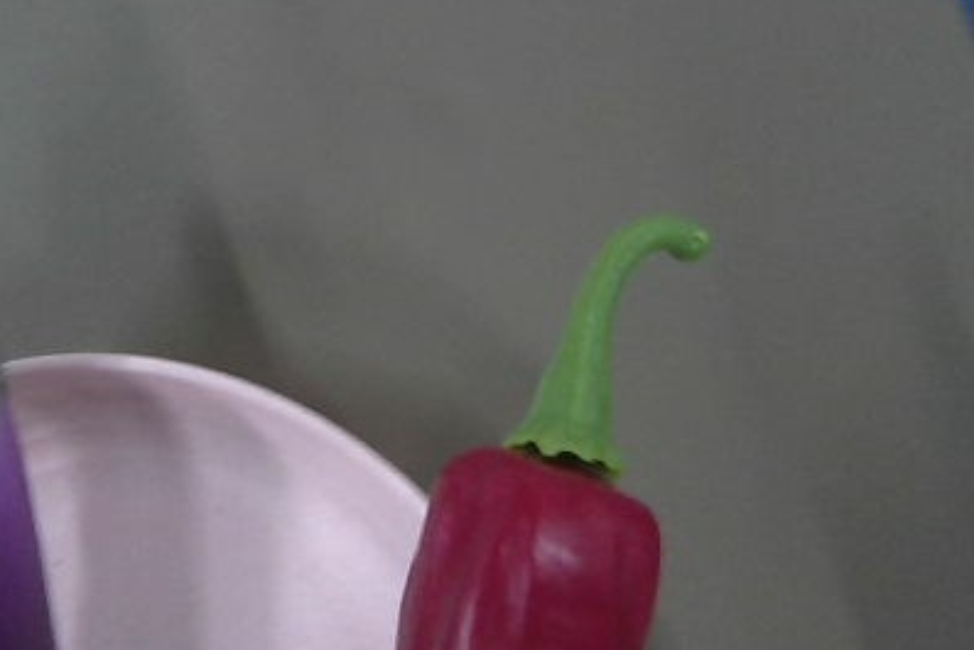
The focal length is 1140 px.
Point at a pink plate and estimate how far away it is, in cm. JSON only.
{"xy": [231, 538], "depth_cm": 24.2}
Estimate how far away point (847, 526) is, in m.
0.231
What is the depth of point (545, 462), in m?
0.144
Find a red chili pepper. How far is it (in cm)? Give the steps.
Location: (531, 592)
Edge pixels: (431, 507), (659, 542)
Apparent span = sqrt((659 - 431)^2 + (542 - 507)^2) = 231 px
True span: about 2.8 cm
Distance = focal length * true span / apparent span = 1140 * 2.8 / 231 = 13.8 cm
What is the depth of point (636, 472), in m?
0.238
